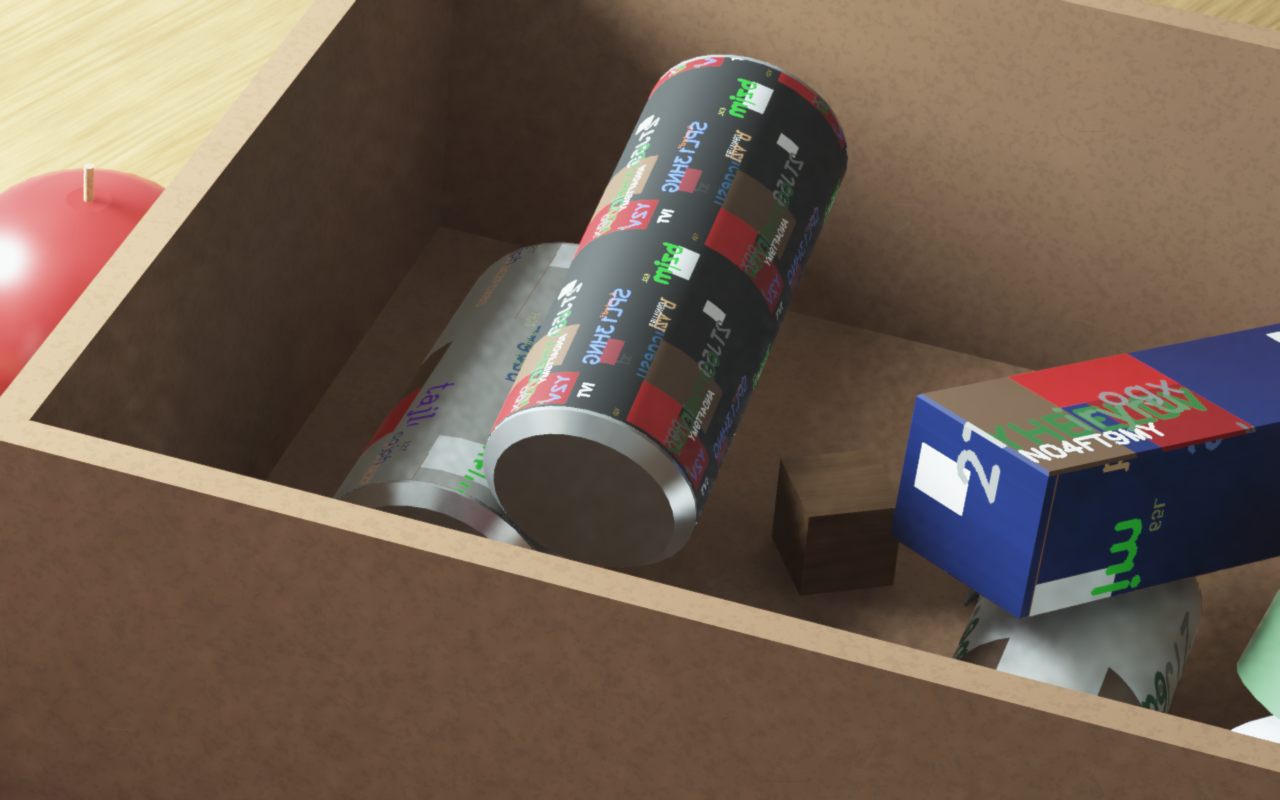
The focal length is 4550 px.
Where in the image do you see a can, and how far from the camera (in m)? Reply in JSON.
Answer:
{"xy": [667, 313], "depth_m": 1.074}

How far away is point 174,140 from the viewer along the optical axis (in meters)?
1.333

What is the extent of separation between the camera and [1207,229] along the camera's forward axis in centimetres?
122.1

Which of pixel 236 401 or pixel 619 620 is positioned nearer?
pixel 619 620

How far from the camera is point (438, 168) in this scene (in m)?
1.285

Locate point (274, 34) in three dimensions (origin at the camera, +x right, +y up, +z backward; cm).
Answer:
(-11.1, 11.1, -138.6)

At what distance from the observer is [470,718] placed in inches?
39.58

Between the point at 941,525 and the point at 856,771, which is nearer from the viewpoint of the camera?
the point at 856,771

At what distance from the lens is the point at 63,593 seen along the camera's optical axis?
1023 mm

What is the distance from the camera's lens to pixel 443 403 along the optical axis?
1.119 metres

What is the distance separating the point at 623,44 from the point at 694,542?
0.149 metres

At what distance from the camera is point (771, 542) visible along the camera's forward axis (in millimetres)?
1190

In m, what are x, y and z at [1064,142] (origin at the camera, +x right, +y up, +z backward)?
(0.114, 0.069, -1.220)

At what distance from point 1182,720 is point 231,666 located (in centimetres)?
21.5

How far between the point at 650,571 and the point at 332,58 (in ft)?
0.509

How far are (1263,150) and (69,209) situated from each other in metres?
0.314

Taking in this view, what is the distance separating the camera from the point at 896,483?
1.215m

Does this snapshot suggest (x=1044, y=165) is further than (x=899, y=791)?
Yes
